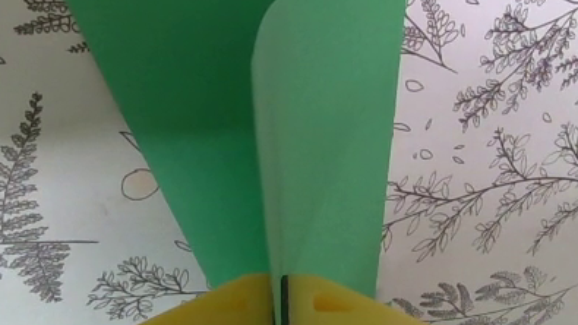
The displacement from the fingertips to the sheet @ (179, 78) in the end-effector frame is two centimetres to the left, two centimetres up and four centimetres forward.
